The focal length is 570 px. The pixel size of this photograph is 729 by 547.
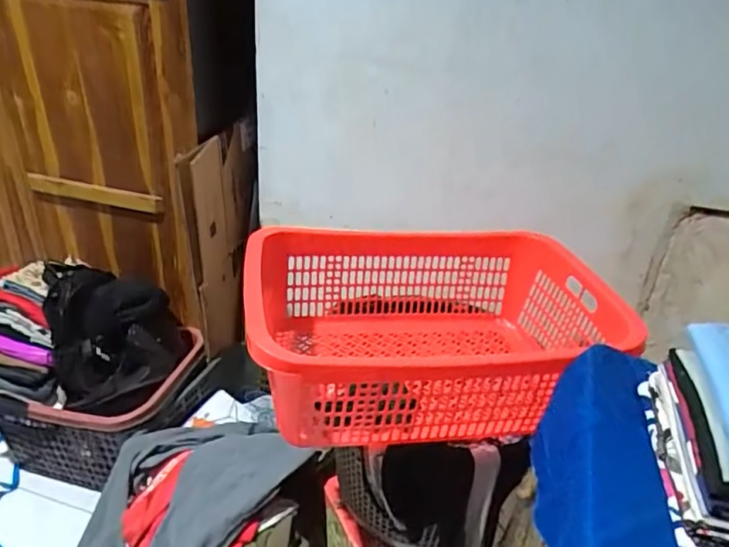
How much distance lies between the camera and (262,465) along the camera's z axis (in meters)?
1.215

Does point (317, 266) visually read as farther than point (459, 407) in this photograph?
Yes

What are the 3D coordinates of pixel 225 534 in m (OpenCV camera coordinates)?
(-0.270, 0.505, 1.097)

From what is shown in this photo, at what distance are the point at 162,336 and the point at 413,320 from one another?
0.704 meters

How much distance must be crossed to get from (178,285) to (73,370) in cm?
41.9

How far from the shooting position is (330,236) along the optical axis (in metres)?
1.116

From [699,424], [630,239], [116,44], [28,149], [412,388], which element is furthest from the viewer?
[28,149]

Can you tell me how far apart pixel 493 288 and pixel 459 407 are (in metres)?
0.443

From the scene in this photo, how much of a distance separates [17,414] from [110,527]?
0.461m

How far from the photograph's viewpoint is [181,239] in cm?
166.2

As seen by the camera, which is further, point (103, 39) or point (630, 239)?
point (103, 39)

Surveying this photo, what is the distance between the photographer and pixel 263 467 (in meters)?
1.209

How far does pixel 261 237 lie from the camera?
3.551 ft

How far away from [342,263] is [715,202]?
834mm

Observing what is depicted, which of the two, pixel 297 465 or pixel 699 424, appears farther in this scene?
pixel 297 465

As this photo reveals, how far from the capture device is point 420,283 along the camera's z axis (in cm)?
123.2

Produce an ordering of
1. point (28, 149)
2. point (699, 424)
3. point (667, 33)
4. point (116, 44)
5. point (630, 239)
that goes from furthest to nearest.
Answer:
point (28, 149) → point (116, 44) → point (630, 239) → point (667, 33) → point (699, 424)

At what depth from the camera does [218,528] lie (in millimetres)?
1109

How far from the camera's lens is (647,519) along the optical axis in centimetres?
60.4

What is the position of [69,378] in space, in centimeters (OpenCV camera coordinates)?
(-75.8, 26.9, 145.2)

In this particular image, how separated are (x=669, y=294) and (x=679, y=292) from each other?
0.024 meters

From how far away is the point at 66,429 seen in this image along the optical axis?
144.3cm

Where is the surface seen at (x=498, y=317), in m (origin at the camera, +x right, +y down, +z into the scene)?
(0.305, 0.099, 1.288)
